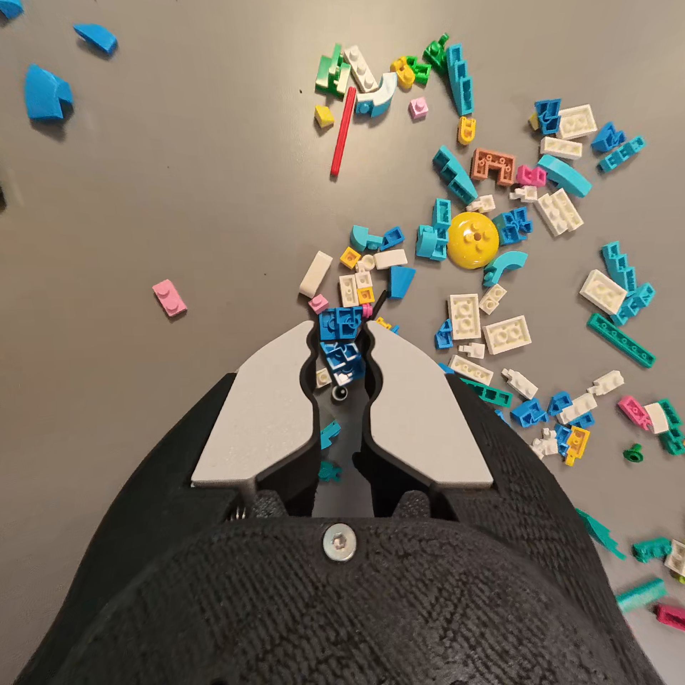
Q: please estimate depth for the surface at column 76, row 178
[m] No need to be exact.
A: 0.14 m
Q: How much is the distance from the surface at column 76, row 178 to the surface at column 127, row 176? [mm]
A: 22 mm
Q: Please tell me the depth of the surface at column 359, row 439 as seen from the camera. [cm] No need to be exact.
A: 15 cm
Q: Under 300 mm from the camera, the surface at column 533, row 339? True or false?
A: True
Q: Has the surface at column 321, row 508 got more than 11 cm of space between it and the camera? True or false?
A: True
